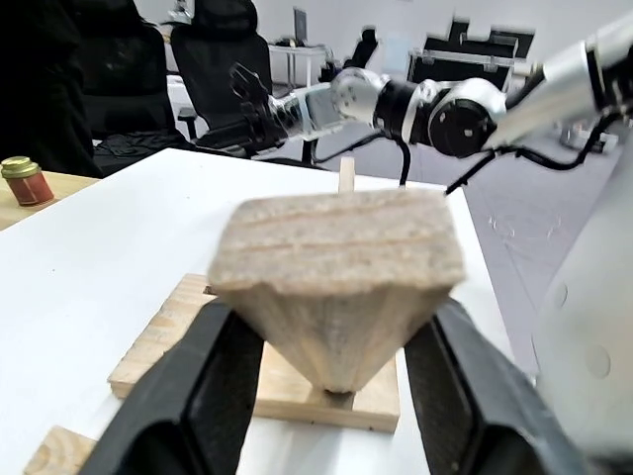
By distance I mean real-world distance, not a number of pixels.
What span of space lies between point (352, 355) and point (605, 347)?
0.697ft

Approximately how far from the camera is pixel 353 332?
7.2 cm

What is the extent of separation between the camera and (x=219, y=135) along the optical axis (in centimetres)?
40.2

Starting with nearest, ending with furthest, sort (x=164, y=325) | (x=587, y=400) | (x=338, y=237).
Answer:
1. (x=338, y=237)
2. (x=587, y=400)
3. (x=164, y=325)

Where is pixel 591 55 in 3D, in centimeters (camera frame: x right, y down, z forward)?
(22.8, -17.3, 25.0)

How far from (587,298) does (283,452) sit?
0.255m

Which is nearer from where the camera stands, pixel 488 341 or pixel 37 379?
pixel 488 341

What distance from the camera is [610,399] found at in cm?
19.1

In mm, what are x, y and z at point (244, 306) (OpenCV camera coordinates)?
(-18, 10, 66)

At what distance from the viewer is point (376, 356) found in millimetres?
92

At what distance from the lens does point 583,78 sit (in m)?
0.256

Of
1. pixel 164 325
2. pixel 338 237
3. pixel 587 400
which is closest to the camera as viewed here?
pixel 338 237

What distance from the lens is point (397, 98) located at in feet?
1.121

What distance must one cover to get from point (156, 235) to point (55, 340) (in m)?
0.179

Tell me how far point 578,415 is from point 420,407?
21.9 cm

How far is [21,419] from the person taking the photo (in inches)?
9.08

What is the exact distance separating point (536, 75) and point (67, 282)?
54.0 cm

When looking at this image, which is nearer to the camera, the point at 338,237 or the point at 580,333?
the point at 338,237

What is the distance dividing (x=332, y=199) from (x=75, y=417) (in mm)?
296

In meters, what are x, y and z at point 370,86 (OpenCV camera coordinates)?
(0.053, -0.201, 0.350)

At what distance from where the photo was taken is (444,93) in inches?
12.70

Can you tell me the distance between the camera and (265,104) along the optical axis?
39.9 centimetres

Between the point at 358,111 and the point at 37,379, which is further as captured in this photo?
the point at 358,111
